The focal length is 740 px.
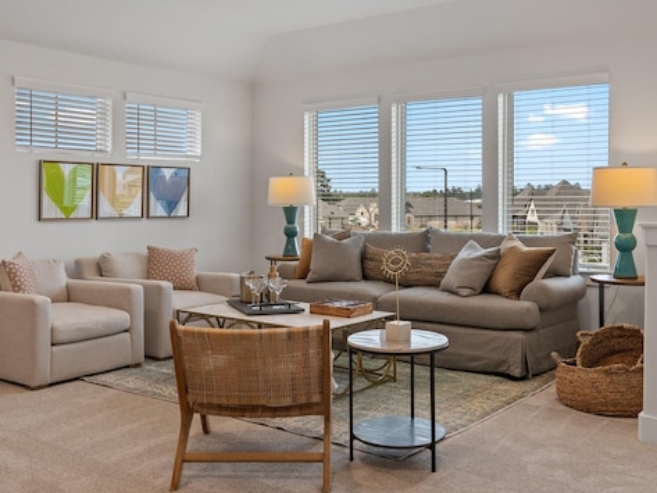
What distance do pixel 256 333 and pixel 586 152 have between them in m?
3.95

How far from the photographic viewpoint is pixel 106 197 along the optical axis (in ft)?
21.5

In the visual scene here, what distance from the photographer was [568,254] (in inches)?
221

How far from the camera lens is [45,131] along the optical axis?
608cm

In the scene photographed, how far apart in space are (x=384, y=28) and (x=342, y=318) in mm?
3209

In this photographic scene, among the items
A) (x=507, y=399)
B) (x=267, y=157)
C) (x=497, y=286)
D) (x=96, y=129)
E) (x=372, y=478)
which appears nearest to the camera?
(x=372, y=478)

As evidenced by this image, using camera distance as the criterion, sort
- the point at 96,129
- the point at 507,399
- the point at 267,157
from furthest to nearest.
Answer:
the point at 267,157, the point at 96,129, the point at 507,399

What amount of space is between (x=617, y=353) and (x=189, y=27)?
4498mm

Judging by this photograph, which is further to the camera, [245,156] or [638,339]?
[245,156]

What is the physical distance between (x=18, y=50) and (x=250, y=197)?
9.54ft

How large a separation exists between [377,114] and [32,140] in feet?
10.3

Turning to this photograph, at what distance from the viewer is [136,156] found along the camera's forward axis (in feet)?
22.5

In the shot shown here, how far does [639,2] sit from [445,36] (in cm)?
160

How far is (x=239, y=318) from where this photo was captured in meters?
4.44

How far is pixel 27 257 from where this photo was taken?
5766 mm

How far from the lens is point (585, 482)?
126 inches

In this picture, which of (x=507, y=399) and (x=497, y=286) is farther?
(x=497, y=286)

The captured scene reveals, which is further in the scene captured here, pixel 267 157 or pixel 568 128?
pixel 267 157

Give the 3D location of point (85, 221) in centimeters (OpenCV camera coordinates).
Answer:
(-212, -22, 643)

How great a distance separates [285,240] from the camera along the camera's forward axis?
25.4ft

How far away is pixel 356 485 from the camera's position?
316 centimetres

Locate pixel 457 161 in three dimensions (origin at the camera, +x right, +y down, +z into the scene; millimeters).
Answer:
(1161, -763, 6637)

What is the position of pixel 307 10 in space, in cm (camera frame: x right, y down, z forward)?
(-18, -202, 625)
